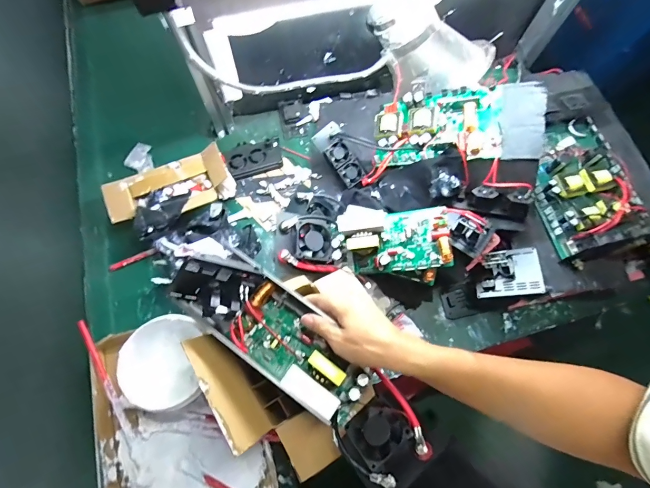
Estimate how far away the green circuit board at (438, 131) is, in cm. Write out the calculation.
Opposite edges: (374, 132), (498, 122)
Real size: about 21.7 cm
Apparent size = sqrt((498 - 374)^2 + (132 - 122)^2) = 124 px
Focal length: about 340 px
Depth = focal length * real size / apparent size = 340 * 21.7 / 124 = 59.5 cm
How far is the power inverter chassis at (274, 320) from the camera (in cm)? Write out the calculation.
Opposite edges: (176, 250), (369, 400)
Real size: about 31.0 cm
Apparent size = sqrt((369 - 176)^2 + (400 - 250)^2) = 244 px
Depth = focal length * real size / apparent size = 340 * 31.0 / 244 = 43.2 cm
